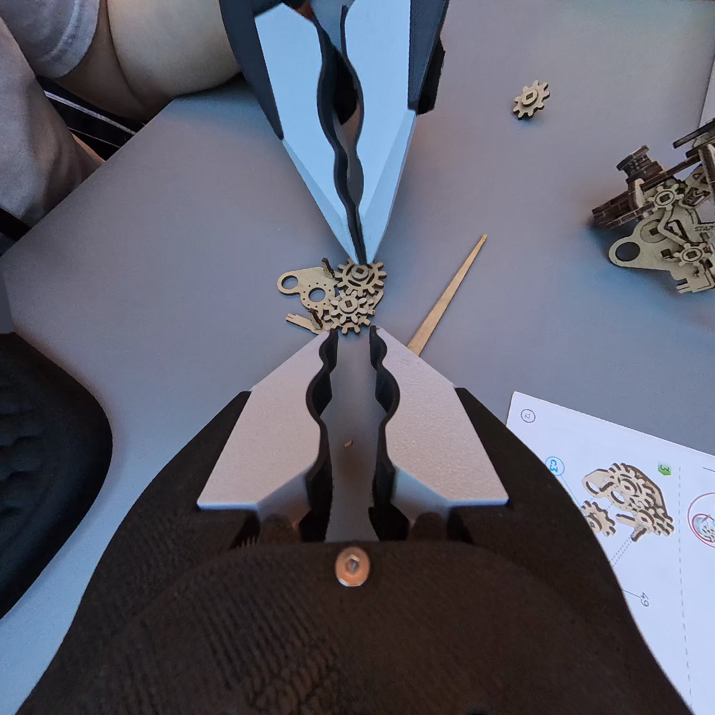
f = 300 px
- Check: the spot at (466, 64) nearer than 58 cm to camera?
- yep
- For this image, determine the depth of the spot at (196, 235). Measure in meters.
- Roughly 0.209 m from the viewpoint.
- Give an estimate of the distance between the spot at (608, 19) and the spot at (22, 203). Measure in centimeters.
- Roughly 49.0 cm in a straight line.
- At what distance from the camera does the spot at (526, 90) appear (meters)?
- The camera is 0.212 m from the spot at (526, 90).
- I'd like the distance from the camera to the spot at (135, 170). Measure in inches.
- Estimated at 9.5 in.
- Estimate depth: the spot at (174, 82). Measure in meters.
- Estimated at 0.259 m.
